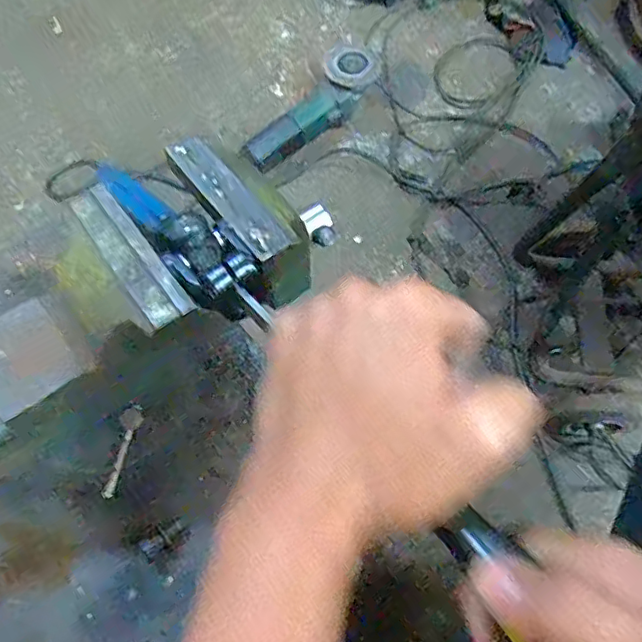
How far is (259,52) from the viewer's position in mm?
1068

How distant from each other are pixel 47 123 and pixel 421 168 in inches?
26.21

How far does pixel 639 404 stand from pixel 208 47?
95.6 cm

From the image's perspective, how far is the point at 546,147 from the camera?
3.223 ft

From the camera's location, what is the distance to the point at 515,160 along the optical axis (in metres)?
0.966

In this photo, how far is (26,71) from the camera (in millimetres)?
1036

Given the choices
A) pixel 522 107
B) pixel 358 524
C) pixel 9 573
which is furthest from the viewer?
pixel 522 107

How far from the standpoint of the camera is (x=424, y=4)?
3.465 ft

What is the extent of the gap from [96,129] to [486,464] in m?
1.005

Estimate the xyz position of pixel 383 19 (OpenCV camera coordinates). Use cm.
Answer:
(12.1, -58.5, 108.0)

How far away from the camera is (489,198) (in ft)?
3.077

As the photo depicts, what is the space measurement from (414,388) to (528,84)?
101.4 cm

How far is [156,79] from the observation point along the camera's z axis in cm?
104.2

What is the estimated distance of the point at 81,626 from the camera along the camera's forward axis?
35.7cm

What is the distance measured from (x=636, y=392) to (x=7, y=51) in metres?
1.193

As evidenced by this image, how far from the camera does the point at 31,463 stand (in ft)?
1.240

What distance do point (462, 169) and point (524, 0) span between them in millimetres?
399

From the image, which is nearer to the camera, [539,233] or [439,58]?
[539,233]

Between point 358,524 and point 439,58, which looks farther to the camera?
point 439,58

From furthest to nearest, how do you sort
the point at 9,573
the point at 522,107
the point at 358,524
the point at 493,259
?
the point at 522,107
the point at 493,259
the point at 9,573
the point at 358,524

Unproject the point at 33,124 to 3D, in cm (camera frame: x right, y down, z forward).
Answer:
(-51.1, -34.9, 98.9)

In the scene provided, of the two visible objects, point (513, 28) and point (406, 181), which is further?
point (513, 28)

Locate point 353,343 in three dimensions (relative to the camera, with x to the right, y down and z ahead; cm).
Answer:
(1.2, 0.9, 21.2)
